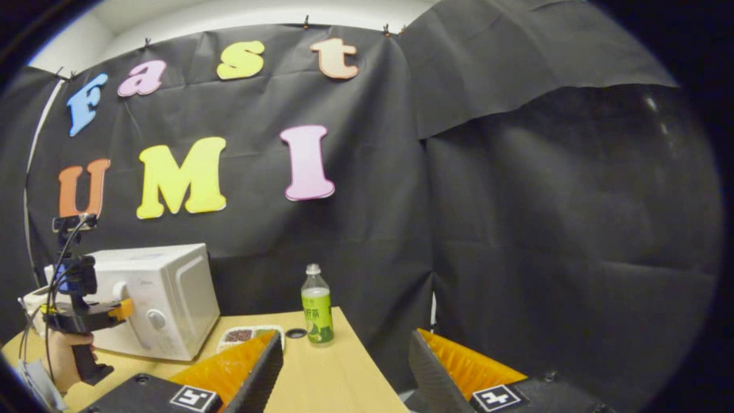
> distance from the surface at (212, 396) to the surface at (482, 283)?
29.3 inches.
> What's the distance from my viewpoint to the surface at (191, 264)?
18.7 inches.
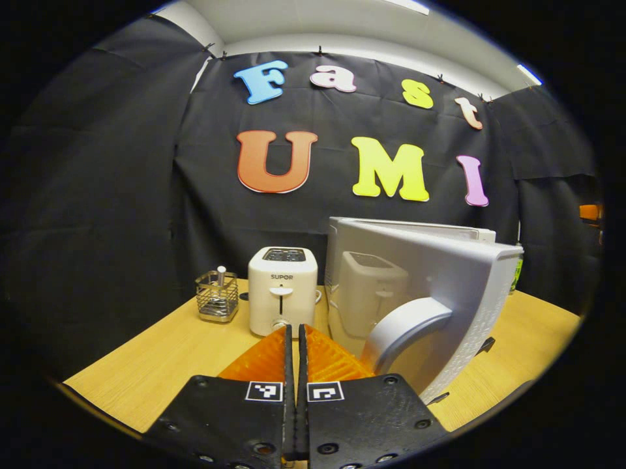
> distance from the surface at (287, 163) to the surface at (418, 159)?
22.2 inches.
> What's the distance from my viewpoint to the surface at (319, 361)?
3.6 inches.
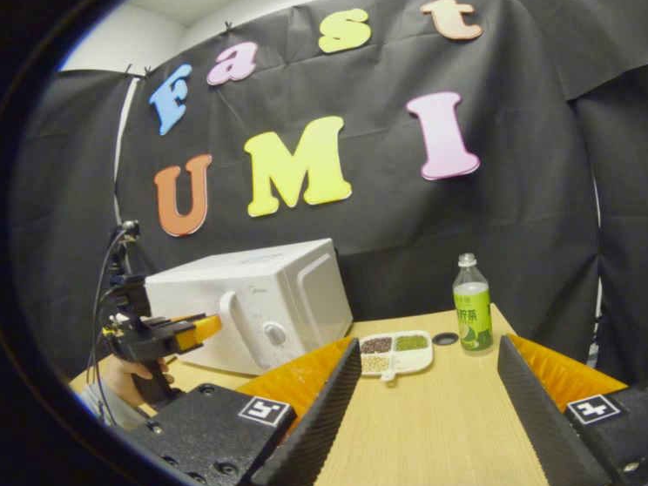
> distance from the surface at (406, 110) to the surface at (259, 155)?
19.1 inches.
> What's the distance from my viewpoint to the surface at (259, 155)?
34.0 inches.
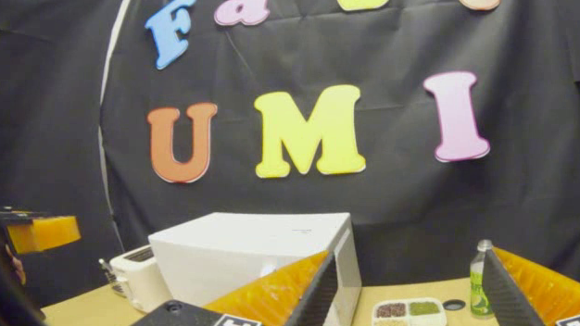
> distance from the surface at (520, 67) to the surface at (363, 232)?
29.7 inches.
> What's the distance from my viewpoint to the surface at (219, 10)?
37.7 inches.
